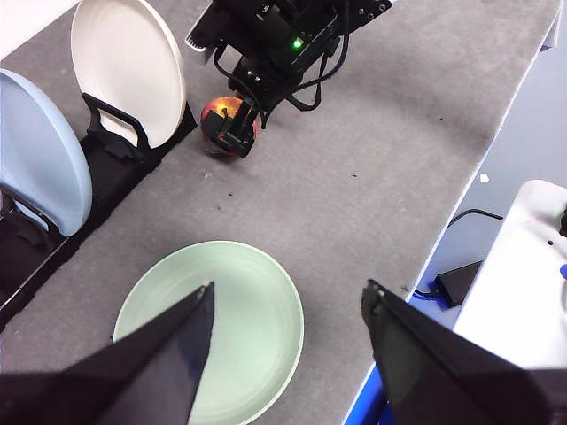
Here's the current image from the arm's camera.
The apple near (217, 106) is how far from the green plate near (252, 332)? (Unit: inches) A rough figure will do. Around 11 inches.
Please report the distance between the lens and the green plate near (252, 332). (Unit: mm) Around 435 millimetres.
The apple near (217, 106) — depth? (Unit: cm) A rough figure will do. Around 53 centimetres.
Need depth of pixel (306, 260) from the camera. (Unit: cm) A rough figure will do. Around 48 centimetres.
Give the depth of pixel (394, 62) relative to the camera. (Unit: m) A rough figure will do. Around 0.62 metres.
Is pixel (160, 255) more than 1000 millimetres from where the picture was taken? Nope.
